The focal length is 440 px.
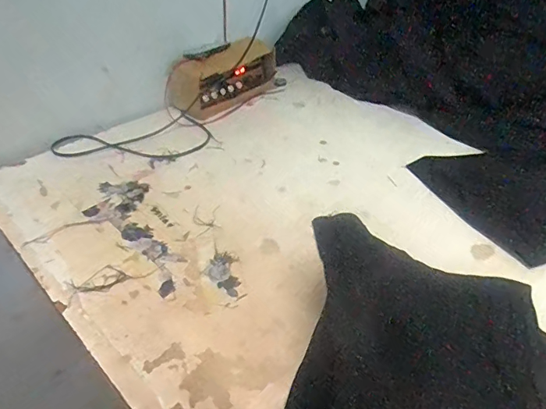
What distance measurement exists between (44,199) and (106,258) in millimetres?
146

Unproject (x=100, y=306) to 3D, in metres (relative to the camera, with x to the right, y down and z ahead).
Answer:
(-0.172, 0.101, 0.439)

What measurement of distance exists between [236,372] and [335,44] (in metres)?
0.680

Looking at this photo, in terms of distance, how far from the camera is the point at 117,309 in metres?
0.436

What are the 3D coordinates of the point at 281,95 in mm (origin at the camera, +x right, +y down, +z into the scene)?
(16, -194, 785)

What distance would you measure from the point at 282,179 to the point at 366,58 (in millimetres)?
382

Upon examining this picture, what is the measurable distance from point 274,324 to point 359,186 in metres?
0.245

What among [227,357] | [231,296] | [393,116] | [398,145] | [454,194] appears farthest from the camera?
[393,116]

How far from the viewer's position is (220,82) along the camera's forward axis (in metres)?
0.722

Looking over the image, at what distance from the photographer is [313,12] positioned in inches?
33.79

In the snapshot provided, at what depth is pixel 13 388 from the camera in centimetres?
83.5

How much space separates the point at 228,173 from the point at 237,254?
155mm

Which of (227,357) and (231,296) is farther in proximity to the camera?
(231,296)

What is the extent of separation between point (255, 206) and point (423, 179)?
0.759 feet

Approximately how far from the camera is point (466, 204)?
0.555 m

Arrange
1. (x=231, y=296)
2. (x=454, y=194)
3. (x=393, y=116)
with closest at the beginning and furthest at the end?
(x=231, y=296) < (x=454, y=194) < (x=393, y=116)

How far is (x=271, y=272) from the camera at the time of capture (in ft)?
1.550

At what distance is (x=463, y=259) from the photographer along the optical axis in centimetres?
48.4

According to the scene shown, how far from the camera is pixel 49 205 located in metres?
0.551

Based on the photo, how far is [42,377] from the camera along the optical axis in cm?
85.8

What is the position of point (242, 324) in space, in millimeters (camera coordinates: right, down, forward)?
(-29, 114, 421)

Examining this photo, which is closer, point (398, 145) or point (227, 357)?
point (227, 357)

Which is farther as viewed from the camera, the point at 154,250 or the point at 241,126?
the point at 241,126
